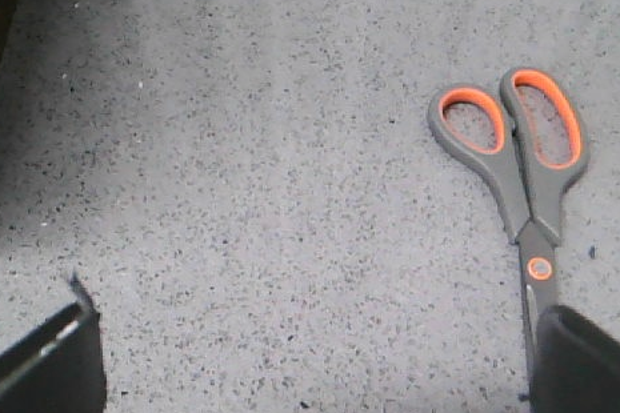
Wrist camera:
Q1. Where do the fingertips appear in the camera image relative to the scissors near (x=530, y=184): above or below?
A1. below

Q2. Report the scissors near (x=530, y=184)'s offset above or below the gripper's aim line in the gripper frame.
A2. 0.046 metres down

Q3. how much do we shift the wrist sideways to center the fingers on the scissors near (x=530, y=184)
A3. 0.100 metres to the right

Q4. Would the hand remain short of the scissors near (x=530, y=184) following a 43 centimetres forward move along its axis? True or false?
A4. false

